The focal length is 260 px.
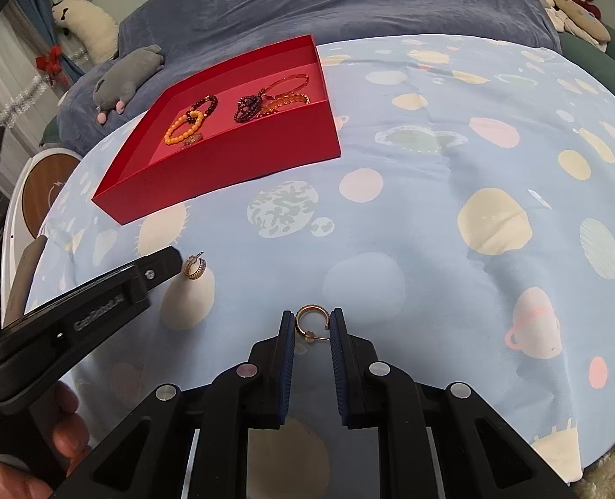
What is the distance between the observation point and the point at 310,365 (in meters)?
0.122

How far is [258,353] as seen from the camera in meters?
0.090

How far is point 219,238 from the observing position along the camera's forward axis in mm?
182

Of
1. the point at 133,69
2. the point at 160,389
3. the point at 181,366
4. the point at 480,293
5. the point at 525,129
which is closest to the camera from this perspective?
the point at 160,389

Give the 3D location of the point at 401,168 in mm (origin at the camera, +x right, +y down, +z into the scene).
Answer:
(64, -56, 169)

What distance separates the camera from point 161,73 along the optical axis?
0.866 meters

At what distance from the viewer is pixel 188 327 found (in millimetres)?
151

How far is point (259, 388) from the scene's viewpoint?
0.073 metres

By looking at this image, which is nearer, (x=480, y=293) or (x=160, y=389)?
(x=160, y=389)

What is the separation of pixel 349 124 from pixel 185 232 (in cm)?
16.6

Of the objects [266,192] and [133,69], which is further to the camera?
[133,69]

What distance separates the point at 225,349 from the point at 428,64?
1.210ft

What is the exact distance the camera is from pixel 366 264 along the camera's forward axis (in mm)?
141

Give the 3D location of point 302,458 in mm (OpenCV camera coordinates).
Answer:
(-3, 99, 98)

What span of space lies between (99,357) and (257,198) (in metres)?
0.190

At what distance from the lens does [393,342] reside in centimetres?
11.5

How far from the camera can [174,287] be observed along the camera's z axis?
0.562 ft

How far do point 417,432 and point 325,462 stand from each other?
2.86 inches

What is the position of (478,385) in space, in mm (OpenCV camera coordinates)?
(75, 60, 88)

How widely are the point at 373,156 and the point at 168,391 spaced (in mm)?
185

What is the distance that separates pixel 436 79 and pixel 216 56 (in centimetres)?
86.7

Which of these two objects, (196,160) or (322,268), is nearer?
(322,268)

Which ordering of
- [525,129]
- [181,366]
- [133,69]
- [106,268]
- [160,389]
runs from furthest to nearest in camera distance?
1. [133,69]
2. [106,268]
3. [525,129]
4. [181,366]
5. [160,389]
